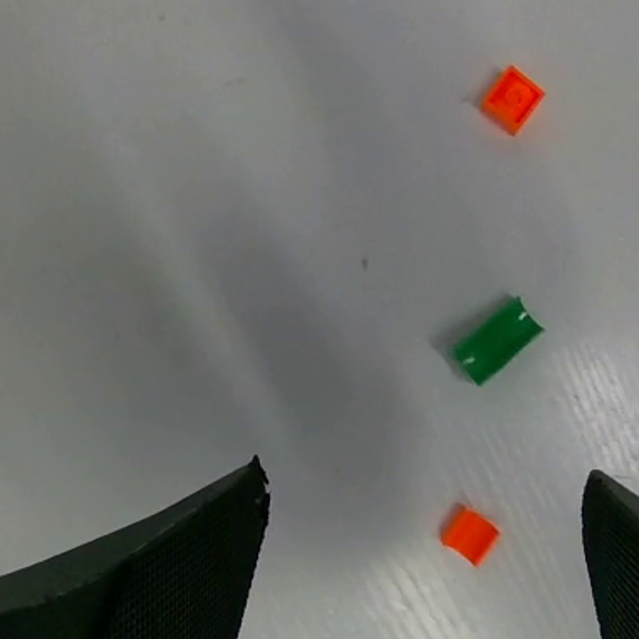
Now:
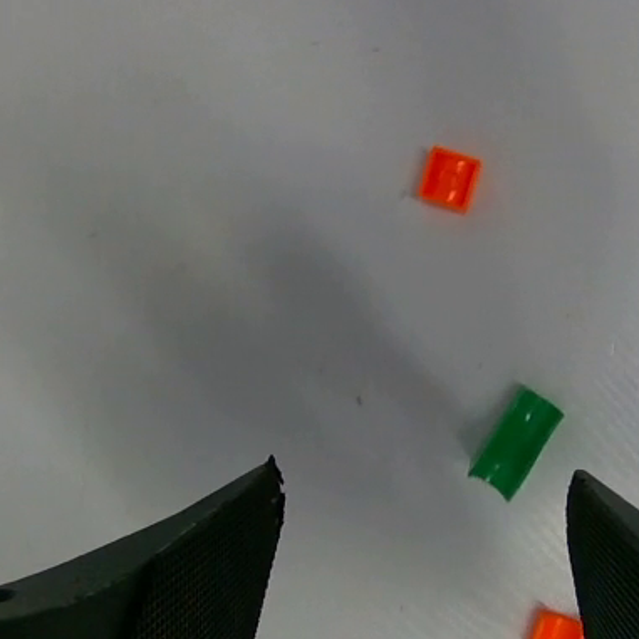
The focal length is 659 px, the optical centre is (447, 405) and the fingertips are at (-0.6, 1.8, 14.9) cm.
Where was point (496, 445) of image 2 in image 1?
[474, 343]
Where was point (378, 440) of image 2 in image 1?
[369, 307]
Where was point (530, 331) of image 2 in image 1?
[533, 254]
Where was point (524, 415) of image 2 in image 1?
[513, 318]
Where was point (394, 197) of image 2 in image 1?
[459, 98]
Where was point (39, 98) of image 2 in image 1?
out of view
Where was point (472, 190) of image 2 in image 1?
[528, 116]
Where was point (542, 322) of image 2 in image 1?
[545, 250]
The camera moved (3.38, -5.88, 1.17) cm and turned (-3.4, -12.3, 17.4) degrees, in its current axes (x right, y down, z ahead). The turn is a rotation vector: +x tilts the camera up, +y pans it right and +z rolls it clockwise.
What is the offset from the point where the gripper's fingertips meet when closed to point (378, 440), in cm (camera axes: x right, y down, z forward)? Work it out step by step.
Same point in image 1: (369, 307)
Lens distortion: small
Without the rotation = (369, 307) rotated by (3.4, 12.3, -17.4) degrees = (477, 275)
Shift in y = 275 − 440 = -165 px
Pixels from centre = 275 − 405 = -130 px
Depth = (focal length × move down − pixels from centre × move ahead) ÷ shift = (659 × (-5.88) − (-130) × 1.17) ÷ (-165) = (-3874.92 − (-152.1)) ÷ (-165) = -3722.82 ÷ (-165) = 22.6 cm
Right of the camera = (x − centre x) × depth ÷ focal length = (378 − 447) × 22.6 ÷ 659 = -2.4 cm
Down from the camera = (y − centre y) × depth ÷ focal length = (440 − 405) × 22.6 ÷ 659 = 1.2 cm
Offset = (right, down, depth) − fingertips = (-2.4, 1.2, 22.6) − (-0.6, 1.8, 14.9) = (-1.8, -0.6, 7.7) cm
Between the fingers? no
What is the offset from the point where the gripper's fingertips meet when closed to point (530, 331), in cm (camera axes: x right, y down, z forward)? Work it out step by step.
Same point in image 1: (533, 254)
Lens distortion: small
Without the rotation = (533, 254) rotated by (3.4, 12.3, -17.4) degrees = (624, 162)
Shift in y = 162 − 331 = -169 px
Pixels from centre = 162 − 405 = -243 px
Depth = (focal length × move down − pixels from centre × move ahead) ÷ shift = (659 × (-5.88) − (-243) × 1.17) ÷ (-169) = (-3874.92 − (-284.31)) ÷ (-169) = -3590.61 ÷ (-169) = 21.2 cm
Right of the camera = (x − centre x) × depth ÷ focal length = (530 − 447) × 21.2 ÷ 659 = 2.7 cm
Down from the camera = (y − centre y) × depth ÷ focal length = (331 − 405) × 21.2 ÷ 659 = -2.4 cm
Offset = (right, down, depth) − fingertips = (2.7, -2.4, 21.2) − (-0.6, 1.8, 14.9) = (3.3, -4.2, 6.3) cm
Between the fingers? no
